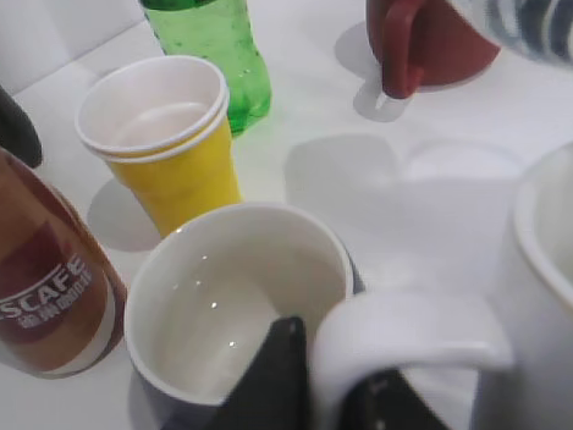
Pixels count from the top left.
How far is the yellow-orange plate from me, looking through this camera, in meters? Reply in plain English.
I can't tell, because I don't see any yellow-orange plate.
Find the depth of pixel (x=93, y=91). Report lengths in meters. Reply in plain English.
About 0.300 meters from the camera.
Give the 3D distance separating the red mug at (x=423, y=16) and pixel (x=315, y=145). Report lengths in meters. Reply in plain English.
About 0.098 meters.
